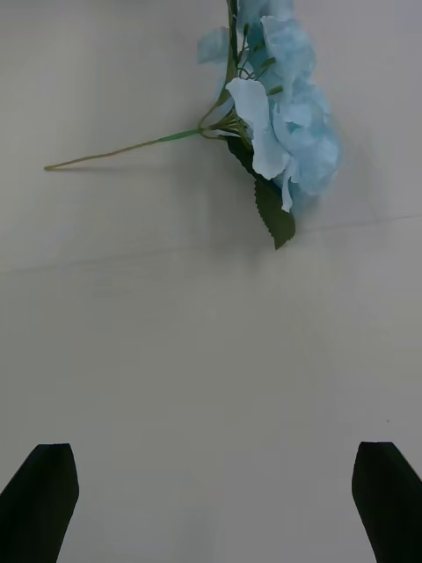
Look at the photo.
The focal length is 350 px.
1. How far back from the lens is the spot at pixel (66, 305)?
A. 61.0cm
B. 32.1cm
B.
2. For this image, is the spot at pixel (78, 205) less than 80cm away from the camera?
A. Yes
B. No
A.
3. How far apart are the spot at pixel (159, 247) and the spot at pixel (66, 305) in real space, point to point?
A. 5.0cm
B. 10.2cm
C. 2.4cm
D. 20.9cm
B.
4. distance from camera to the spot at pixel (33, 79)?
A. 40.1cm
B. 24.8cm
A.
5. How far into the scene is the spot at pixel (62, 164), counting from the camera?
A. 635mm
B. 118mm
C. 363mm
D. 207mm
C.
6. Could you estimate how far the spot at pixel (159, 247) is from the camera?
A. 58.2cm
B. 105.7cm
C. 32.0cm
C.
